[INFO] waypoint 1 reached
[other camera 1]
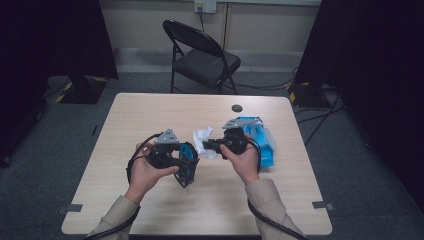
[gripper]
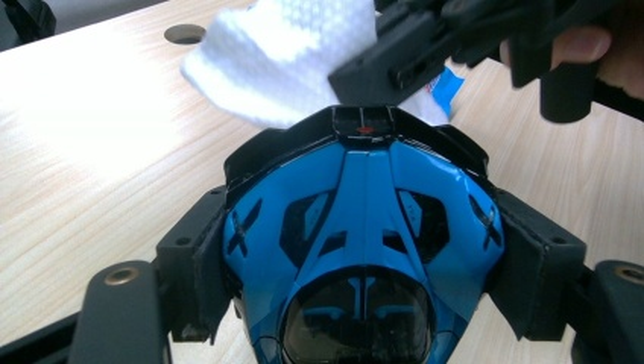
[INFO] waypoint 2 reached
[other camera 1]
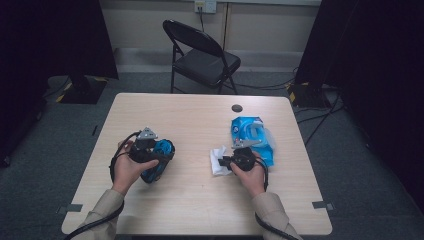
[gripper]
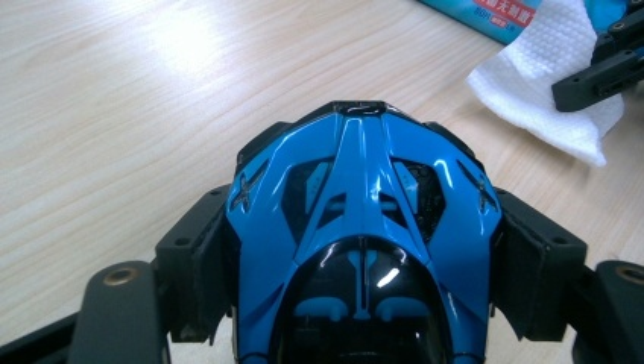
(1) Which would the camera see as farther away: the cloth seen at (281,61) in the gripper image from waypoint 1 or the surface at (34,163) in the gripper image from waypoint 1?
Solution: I'd go with the surface at (34,163) in the gripper image from waypoint 1.
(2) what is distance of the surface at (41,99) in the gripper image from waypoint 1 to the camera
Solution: That's 0.292 metres.
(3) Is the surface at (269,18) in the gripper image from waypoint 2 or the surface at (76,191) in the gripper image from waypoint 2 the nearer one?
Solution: The closer one is the surface at (76,191) in the gripper image from waypoint 2.
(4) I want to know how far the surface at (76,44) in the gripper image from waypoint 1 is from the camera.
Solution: Somewhere near 0.350 metres.
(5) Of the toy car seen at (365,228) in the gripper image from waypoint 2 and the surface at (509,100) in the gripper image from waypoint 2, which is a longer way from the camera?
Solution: My answer is the surface at (509,100) in the gripper image from waypoint 2.
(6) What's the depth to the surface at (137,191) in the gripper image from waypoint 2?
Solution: Close to 0.178 metres.
